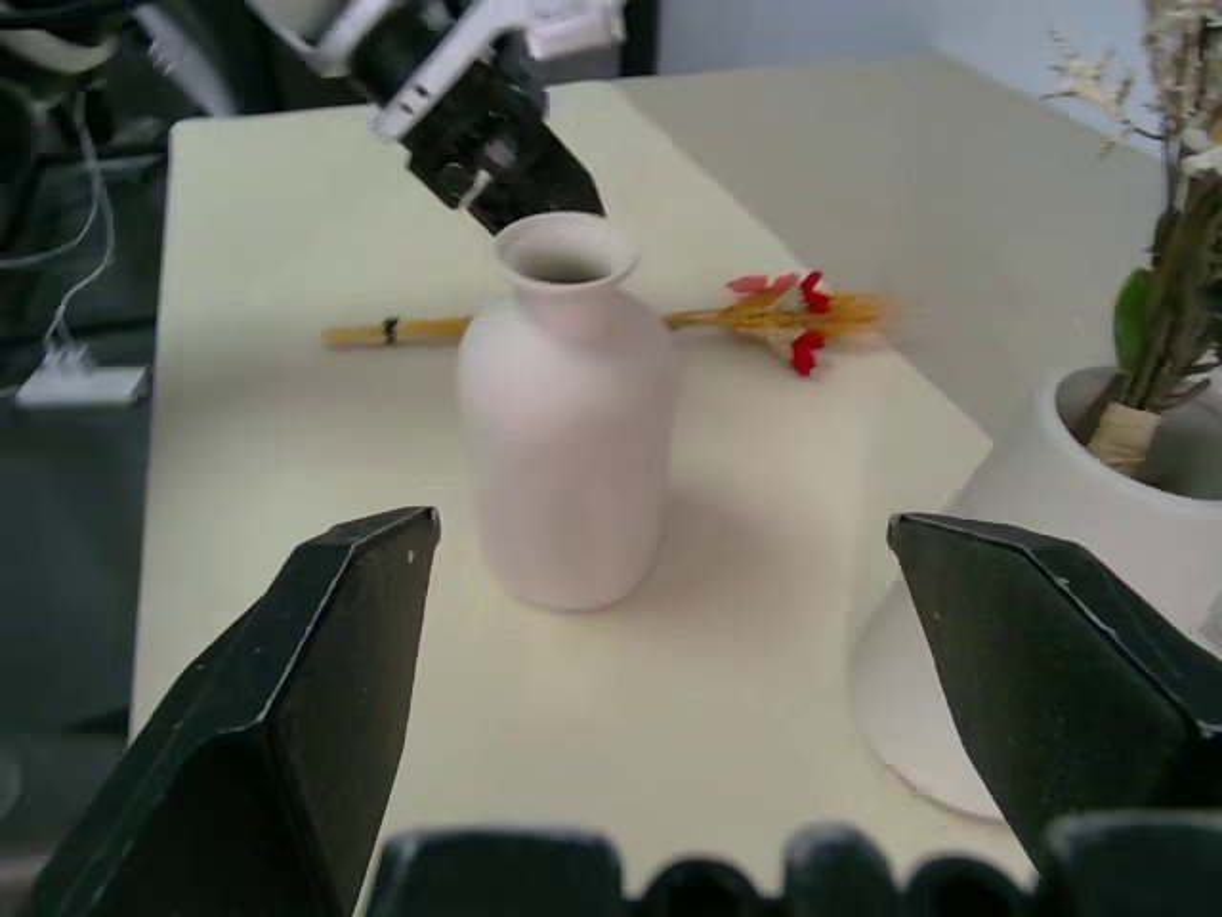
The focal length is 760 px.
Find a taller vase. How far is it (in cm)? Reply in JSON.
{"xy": [569, 363], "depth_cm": 23.0}
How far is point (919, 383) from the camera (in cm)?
41.8
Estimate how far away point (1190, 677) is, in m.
0.060
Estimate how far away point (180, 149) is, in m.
0.606
